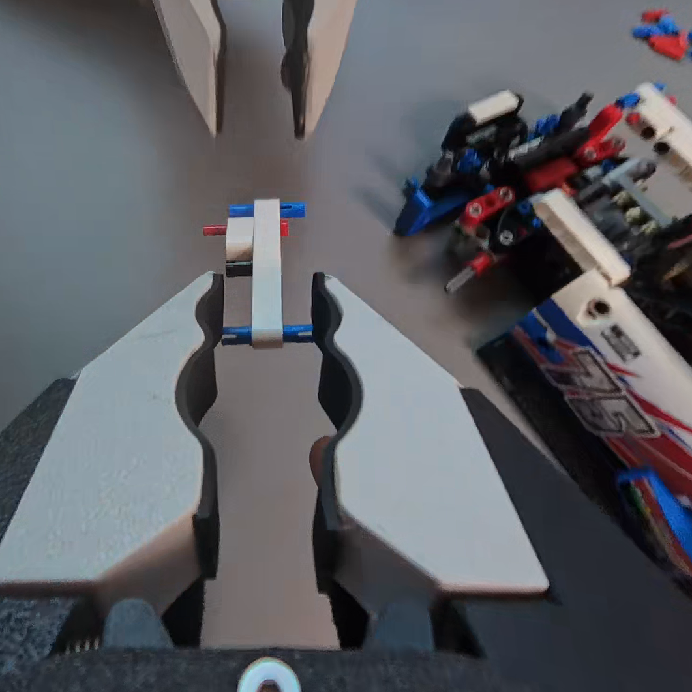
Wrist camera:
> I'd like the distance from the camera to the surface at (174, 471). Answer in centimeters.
I'd say 7.5 centimeters.
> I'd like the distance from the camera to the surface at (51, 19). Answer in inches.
Maybe 9.3 inches.
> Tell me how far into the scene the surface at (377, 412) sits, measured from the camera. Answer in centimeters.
That's 9.0 centimeters.
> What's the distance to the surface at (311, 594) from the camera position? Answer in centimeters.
Estimated at 17.4 centimeters.
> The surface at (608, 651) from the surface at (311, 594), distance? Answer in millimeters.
I'd say 128 millimeters.
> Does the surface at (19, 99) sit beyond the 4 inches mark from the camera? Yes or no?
Yes.
